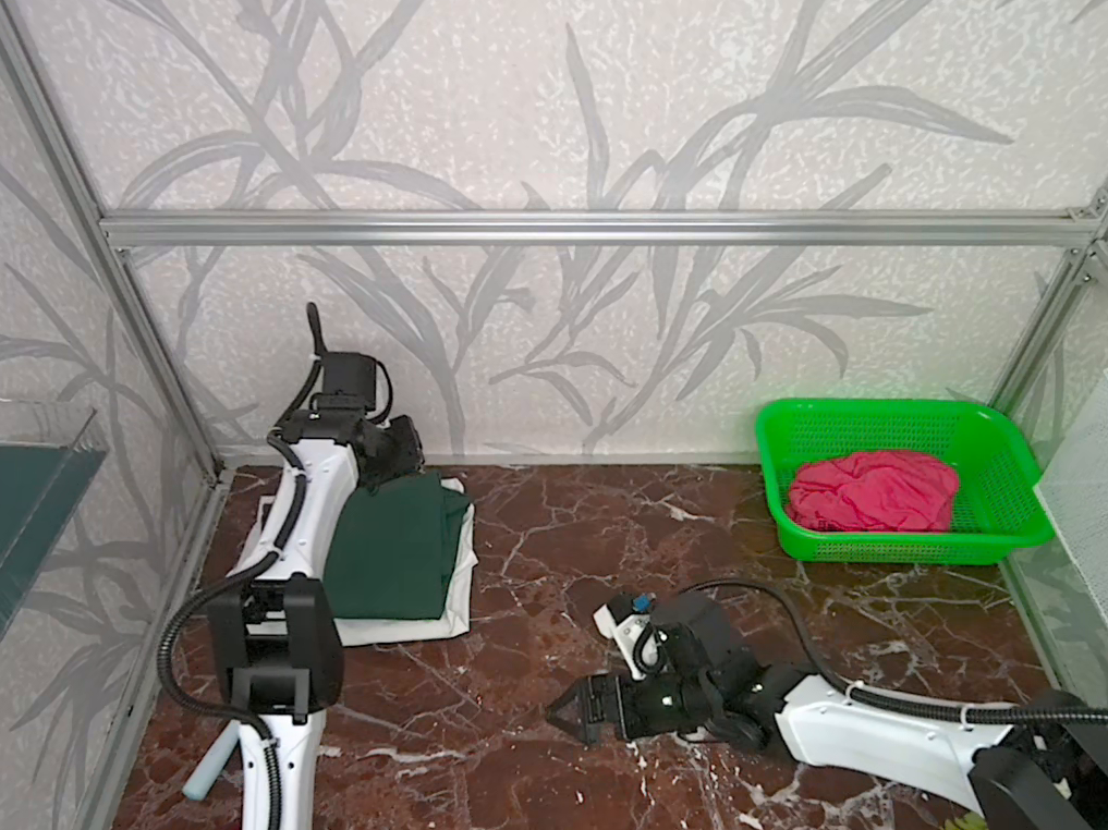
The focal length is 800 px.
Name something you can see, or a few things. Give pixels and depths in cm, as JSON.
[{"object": "pink crumpled t-shirt", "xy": [892, 491], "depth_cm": 113.1}]
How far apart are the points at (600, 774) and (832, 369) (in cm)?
67.4
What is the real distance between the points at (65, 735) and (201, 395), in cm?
50.8
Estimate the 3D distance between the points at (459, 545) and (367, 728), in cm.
27.6
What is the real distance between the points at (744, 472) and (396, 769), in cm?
68.0
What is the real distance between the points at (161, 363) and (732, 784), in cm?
92.6
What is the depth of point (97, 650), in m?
0.999
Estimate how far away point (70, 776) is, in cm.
92.9
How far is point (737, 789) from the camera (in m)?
0.912
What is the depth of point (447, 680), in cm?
100.0
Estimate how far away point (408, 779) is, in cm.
91.7
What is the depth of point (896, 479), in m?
1.132
